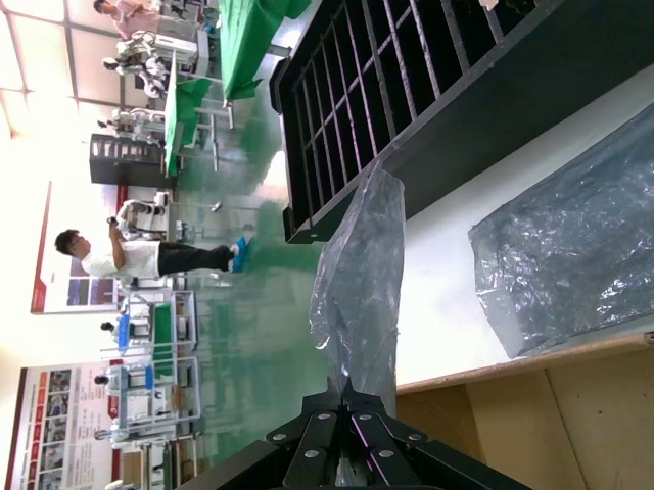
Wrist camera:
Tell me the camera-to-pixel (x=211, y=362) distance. I'd say 5.57 m.
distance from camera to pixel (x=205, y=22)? Looks like 5.18 m.
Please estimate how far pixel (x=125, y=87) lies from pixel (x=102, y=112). ~0.76 m
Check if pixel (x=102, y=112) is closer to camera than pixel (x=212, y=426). nope
